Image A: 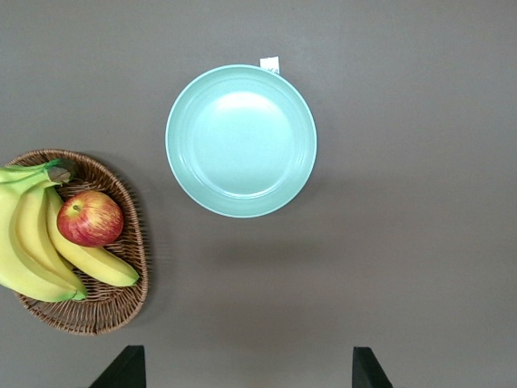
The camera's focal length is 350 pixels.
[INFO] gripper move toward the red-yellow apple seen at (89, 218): left 22.3 centimeters / up 4.1 centimeters / forward 28.5 centimeters
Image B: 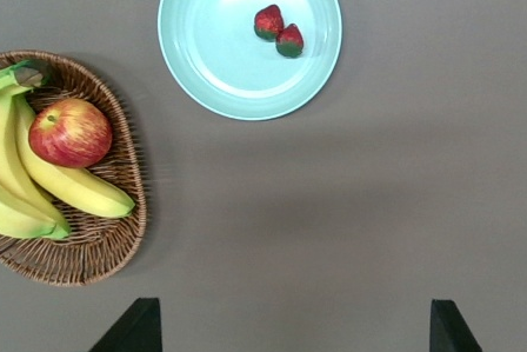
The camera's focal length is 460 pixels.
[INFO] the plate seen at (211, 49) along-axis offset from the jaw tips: 36.3 centimeters
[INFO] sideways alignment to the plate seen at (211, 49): left 12.0 centimeters
